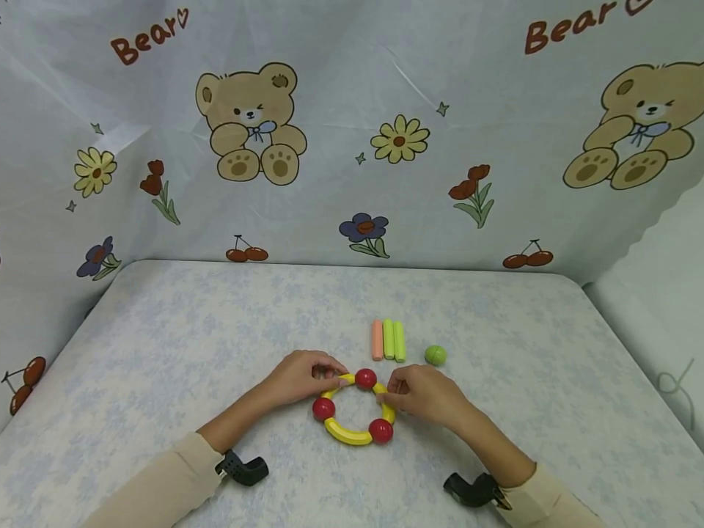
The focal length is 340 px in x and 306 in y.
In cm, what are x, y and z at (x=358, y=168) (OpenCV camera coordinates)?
(1.1, -18.2, 59.9)

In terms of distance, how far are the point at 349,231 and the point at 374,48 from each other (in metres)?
0.350

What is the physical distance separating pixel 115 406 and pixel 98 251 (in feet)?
1.020

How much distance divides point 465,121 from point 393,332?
400mm

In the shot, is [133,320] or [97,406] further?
[133,320]

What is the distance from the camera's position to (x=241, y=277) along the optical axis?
2.430 ft

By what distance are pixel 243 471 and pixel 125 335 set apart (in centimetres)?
37.0

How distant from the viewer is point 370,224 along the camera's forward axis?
695 mm

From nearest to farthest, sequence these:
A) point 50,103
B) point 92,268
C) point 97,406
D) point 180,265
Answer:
point 50,103 → point 97,406 → point 92,268 → point 180,265

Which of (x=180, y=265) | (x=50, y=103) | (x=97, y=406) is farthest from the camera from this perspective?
(x=180, y=265)

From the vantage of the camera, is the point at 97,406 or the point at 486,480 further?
the point at 97,406

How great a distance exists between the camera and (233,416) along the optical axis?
44.8 cm

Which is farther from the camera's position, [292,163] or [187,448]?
[292,163]

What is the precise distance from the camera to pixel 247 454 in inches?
18.45

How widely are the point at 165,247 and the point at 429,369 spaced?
0.618m

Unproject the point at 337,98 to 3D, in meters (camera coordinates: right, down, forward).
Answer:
(-0.023, -0.283, 0.531)

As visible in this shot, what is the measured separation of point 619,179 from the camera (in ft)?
2.146

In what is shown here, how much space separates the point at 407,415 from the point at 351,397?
87 mm

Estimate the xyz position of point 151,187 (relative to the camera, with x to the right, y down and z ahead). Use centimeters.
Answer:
(-40.3, -17.2, 65.2)

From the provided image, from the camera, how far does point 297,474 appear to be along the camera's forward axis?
0.458m

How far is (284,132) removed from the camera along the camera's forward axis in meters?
0.579

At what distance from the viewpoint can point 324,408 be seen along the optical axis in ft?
1.643

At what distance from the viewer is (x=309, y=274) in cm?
75.6
